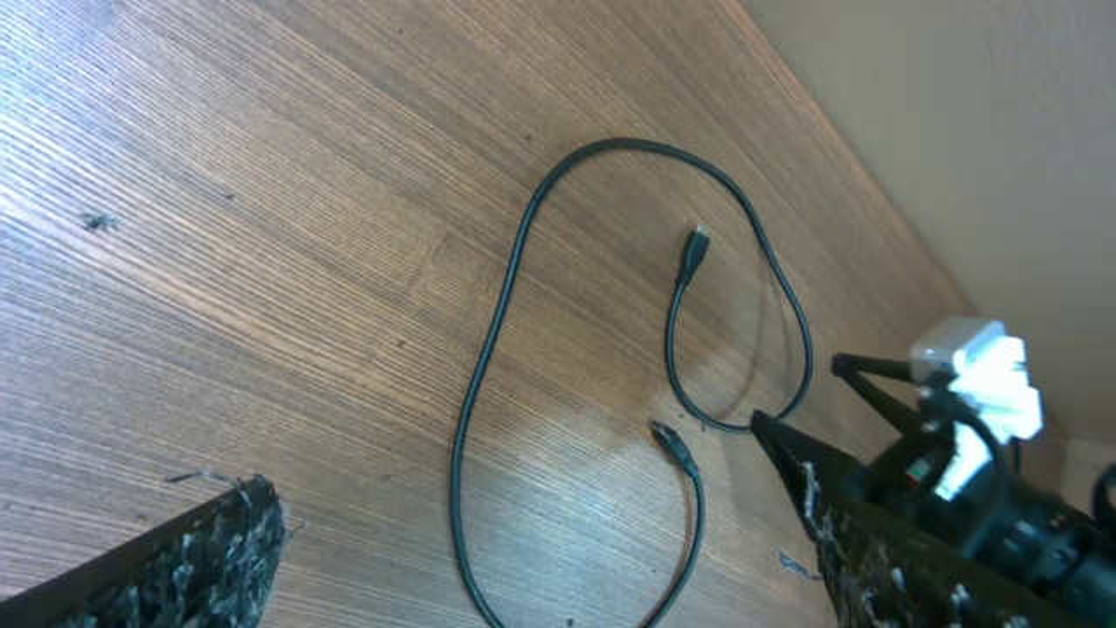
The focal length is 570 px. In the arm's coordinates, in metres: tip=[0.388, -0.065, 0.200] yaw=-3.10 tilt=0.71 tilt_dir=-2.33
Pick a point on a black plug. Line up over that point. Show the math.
Black plug: at (668, 436)
Where the gripper would land: (326, 388)
Error right in the image ≈ 0.225 m
Error up in the image ≈ -0.045 m
Image right, in the arm's axes = (cos(yaw), sin(yaw)) = (cos(-3.10), sin(-3.10)) = (-0.999, -0.042)
Image up, in the arm's axes = (-sin(yaw), cos(yaw)) = (0.042, -0.999)
Move = error right × image right + error up × image up = 0.225 × (-0.999, -0.042) + (-0.045) × (0.042, -0.999) = (-0.227, 0.036) m
Target = tip + move = (0.388, -0.065) + (-0.227, 0.036) = (0.161, -0.029) m
Distance to move = √((-0.227)² + 0.036²) = 0.230 m
Lined up before the move (within 0.02 m)? 0.230 ≥ 0.02, so no
